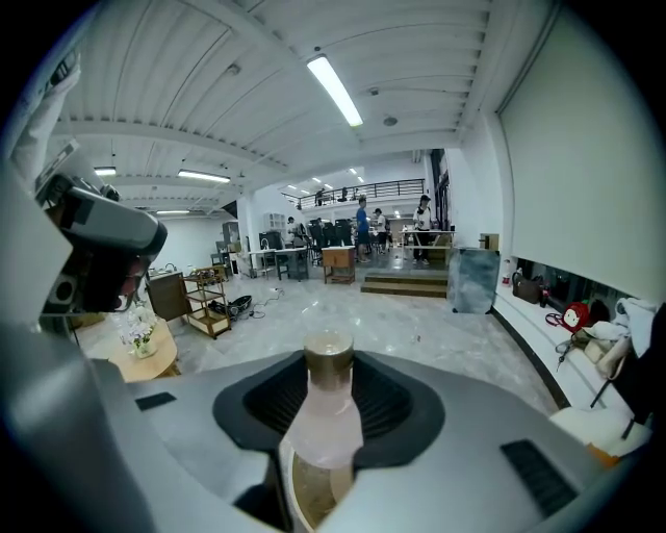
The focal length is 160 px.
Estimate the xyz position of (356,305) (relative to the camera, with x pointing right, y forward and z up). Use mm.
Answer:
(325, 2174, -481)

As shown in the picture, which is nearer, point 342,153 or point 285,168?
point 342,153

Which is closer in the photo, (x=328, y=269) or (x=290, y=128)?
(x=290, y=128)

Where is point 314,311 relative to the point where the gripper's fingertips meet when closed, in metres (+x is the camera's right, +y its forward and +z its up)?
(-0.242, 1.956, -0.488)

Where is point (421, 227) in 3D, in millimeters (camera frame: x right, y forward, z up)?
(1875, 3009, 933)

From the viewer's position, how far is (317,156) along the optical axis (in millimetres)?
2960

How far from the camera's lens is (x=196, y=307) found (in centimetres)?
198.6

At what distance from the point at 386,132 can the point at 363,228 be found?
206.7 cm

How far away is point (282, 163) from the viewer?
315.3cm

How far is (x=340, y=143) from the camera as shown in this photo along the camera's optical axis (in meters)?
2.54

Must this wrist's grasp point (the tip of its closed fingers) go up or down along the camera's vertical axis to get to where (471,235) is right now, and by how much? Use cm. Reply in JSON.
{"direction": "up", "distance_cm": 65.0}

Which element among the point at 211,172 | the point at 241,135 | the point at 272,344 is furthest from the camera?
the point at 211,172

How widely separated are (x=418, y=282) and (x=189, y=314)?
3515 mm

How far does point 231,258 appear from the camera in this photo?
13.625ft

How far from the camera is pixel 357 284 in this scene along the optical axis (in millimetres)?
3065

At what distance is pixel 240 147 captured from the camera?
2186 mm

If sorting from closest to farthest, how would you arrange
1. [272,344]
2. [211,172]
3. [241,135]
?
1. [272,344]
2. [241,135]
3. [211,172]

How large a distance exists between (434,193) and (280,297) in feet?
21.37

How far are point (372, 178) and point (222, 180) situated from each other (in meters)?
4.79

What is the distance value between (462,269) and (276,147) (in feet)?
11.90

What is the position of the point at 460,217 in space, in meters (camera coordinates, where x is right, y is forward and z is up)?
(2.512, 2.521, 1.078)

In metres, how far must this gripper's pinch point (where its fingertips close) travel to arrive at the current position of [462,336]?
1.76

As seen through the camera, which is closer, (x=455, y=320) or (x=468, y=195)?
(x=455, y=320)

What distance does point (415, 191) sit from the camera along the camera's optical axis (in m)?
5.11

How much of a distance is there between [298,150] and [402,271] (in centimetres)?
318.4

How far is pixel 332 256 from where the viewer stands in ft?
10.11

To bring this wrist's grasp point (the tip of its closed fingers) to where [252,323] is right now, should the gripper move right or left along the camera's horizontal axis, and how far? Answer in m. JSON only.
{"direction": "left", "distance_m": 1.011}
